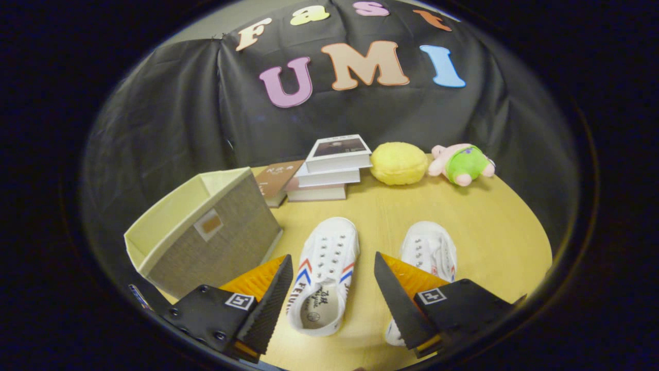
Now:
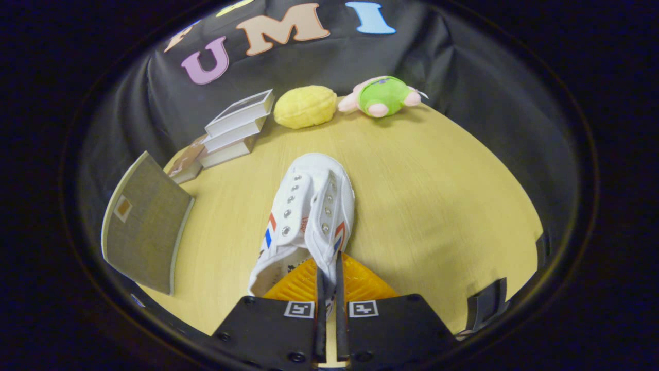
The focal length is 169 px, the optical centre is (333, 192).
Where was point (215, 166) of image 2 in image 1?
[305, 202]
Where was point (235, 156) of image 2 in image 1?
[330, 198]
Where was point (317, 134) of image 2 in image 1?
[412, 194]
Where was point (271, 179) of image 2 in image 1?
[377, 231]
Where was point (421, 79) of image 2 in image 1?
[484, 140]
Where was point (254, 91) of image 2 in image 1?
[334, 132]
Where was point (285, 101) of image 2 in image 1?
[388, 158]
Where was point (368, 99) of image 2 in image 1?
[456, 167]
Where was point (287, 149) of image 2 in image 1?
[386, 204]
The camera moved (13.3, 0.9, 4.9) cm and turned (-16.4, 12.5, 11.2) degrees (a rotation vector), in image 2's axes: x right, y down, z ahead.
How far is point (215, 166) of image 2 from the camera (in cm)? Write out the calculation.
Match in image 1: (305, 202)
Lens distortion: too large to triangulate
Estimated depth: about 37.2 cm
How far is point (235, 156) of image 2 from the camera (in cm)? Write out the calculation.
Match in image 1: (330, 198)
Lens distortion: too large to triangulate
Estimated depth: about 36.8 cm
